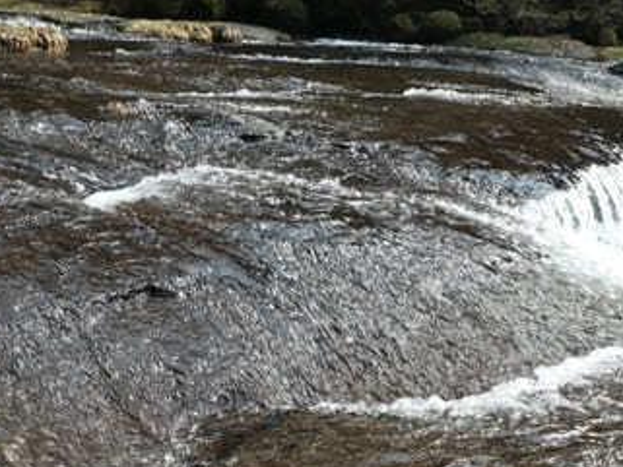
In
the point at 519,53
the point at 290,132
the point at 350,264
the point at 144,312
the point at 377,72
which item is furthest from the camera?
the point at 519,53

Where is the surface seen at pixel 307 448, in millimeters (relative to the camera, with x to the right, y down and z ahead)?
(-13, 998, 3658)

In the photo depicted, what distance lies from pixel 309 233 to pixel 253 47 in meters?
12.3

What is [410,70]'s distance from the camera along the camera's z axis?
15.1m

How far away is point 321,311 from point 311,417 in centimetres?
89

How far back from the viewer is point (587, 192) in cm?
761

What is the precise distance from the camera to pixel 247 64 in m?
13.6

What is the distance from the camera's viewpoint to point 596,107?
470 inches

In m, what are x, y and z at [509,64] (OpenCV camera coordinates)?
(4.52, -3.87, 17.49)

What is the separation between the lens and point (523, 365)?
4762mm

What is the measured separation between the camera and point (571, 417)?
4.10 meters

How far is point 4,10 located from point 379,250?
16.0 meters

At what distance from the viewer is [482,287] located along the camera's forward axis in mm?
5383

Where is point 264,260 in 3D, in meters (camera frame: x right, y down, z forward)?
(-0.29, 0.17, 5.05)

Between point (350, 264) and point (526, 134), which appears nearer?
point (350, 264)

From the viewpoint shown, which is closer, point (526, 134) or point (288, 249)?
point (288, 249)

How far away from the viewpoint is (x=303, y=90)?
37.1 ft

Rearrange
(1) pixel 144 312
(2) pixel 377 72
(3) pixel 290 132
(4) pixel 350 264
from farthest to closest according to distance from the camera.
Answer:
(2) pixel 377 72, (3) pixel 290 132, (4) pixel 350 264, (1) pixel 144 312

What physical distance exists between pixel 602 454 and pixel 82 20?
16302 mm

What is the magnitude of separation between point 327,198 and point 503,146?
310 cm

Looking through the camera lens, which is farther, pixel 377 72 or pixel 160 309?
pixel 377 72

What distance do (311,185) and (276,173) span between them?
1.41 feet

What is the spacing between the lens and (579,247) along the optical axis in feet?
22.0
